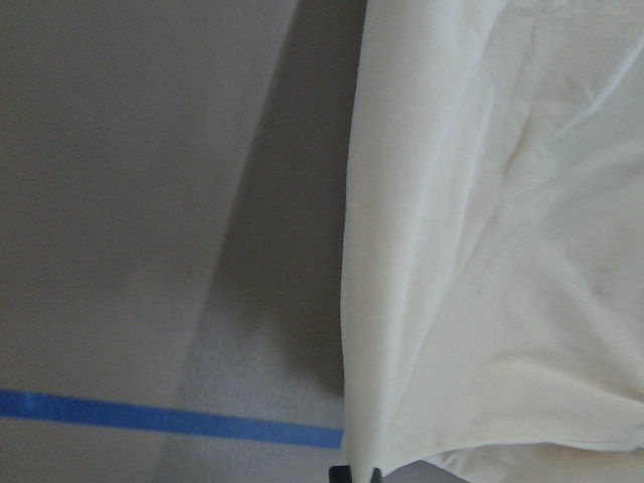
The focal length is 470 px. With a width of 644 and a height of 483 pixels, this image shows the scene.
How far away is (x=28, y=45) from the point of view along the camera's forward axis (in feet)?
0.461

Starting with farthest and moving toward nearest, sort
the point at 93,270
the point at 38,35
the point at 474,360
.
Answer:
1. the point at 474,360
2. the point at 93,270
3. the point at 38,35

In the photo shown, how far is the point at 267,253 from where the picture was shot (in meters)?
0.187

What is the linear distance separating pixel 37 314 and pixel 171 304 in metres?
0.044

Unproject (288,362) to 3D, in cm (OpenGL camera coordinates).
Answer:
(-1.5, -5.1, -20.2)

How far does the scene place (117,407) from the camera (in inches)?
6.99

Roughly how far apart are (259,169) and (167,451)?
0.120 meters

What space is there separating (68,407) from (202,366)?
0.049 m

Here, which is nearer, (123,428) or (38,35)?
(38,35)

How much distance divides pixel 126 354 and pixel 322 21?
0.144 meters

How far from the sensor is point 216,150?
6.67 inches

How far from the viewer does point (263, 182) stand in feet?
0.587

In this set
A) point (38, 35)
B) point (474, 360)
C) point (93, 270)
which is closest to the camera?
point (38, 35)

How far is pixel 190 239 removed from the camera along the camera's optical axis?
0.570 feet

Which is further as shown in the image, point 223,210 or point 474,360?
point 474,360

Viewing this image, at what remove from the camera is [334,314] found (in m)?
0.206

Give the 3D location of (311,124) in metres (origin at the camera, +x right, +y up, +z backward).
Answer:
(-0.004, 0.046, -0.181)

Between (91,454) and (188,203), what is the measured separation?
0.339 ft

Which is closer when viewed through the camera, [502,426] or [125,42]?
[125,42]

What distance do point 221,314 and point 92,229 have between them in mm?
57

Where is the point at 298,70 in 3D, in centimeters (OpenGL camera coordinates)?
(-0.9, 6.5, -17.4)

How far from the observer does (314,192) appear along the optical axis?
188 mm

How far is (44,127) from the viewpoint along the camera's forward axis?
14.8 centimetres
